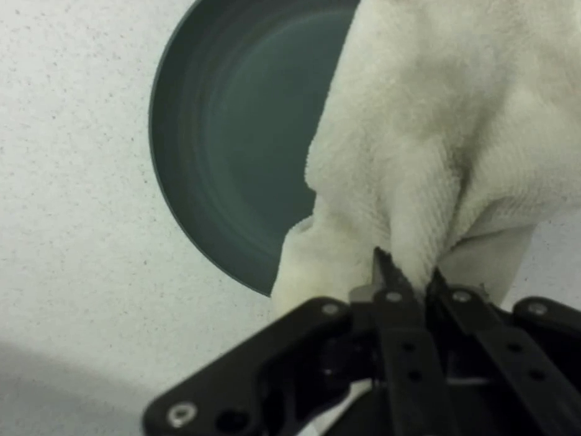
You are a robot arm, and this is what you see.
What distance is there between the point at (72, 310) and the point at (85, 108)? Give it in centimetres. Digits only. 19.6
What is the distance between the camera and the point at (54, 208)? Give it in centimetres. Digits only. 37.7
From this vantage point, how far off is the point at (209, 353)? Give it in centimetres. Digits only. 43.9
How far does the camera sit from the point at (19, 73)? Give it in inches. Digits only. 12.8
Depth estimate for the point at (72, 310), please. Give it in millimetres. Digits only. 429
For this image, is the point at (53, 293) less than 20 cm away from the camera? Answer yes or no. no
